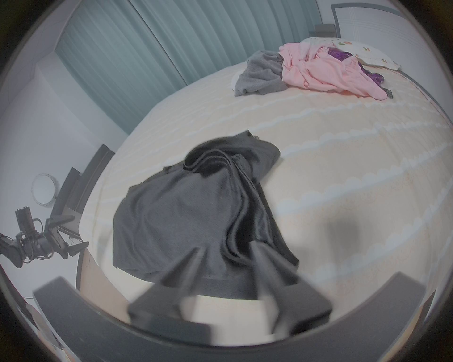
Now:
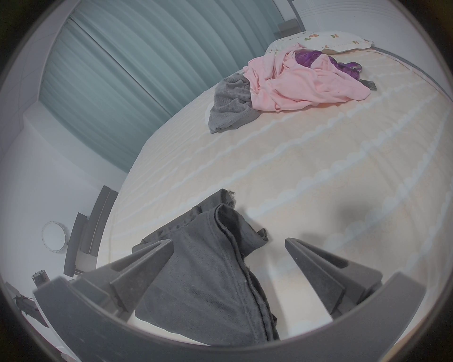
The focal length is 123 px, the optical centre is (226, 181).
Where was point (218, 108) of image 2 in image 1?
[250, 73]
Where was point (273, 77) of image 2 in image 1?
[306, 60]
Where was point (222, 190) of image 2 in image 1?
[247, 132]
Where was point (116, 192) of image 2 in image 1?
[113, 152]
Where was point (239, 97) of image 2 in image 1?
[272, 68]
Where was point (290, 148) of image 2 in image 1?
[315, 113]
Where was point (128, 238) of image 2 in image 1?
[123, 185]
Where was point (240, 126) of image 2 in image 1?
[267, 93]
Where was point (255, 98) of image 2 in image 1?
[286, 73]
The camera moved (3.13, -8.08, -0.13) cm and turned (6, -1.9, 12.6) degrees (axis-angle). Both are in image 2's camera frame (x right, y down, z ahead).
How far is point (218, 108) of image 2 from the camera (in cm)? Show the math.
Match in image 1: (250, 73)
Lens distortion: too large to triangulate
Depth ≈ 29.3 cm
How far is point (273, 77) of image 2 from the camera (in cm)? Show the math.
Match in image 1: (306, 60)
Lens distortion: too large to triangulate
Depth ≈ 23.1 cm
